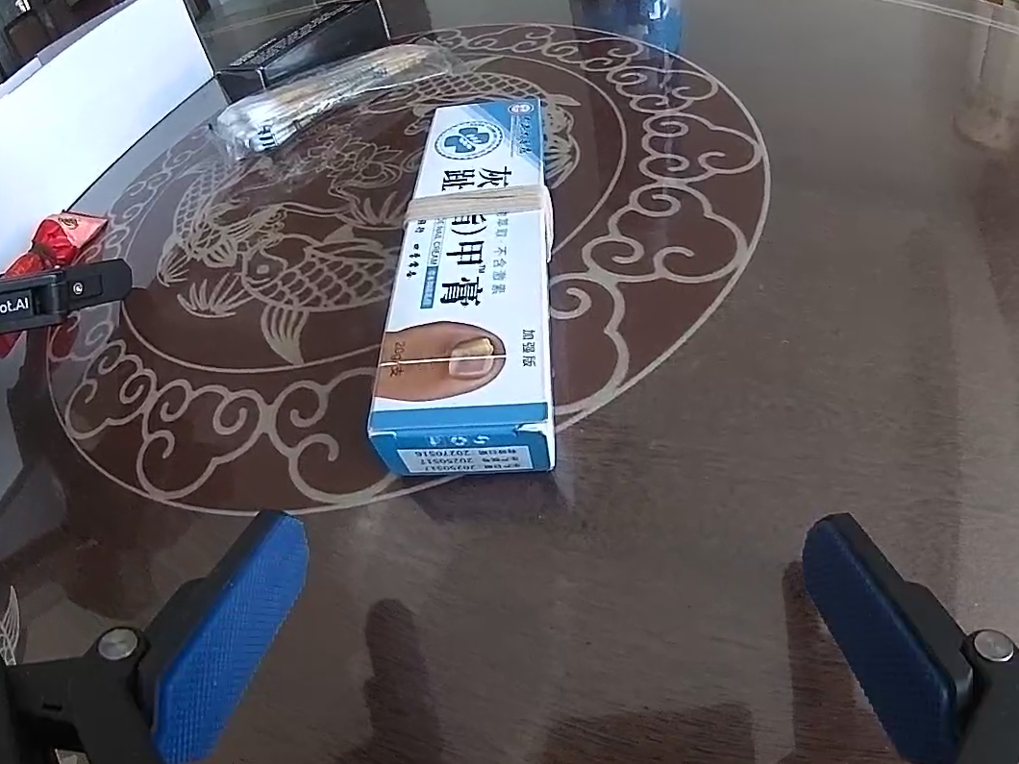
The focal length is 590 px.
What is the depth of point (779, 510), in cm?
12.5
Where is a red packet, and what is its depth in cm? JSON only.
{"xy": [58, 243], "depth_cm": 25.0}
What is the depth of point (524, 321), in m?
0.141
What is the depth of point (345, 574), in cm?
13.0
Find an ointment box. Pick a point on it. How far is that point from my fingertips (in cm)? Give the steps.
Where the fingertips would meet: at (556, 508), depth ≈ 12.9 cm
Ointment box: at (463, 373), depth ≈ 13.2 cm
Ahead = object depth - fingertip depth = 13.2 - 12.9 = 0.3 cm
Right of the fingertips ≈ -2.1 cm
Down from the fingertips ≈ -3.0 cm
Straight-line distance = √(ahead² + right² + down²) = √(0.3² + (-2.1)² + (-3.0)²) = 3.7 cm
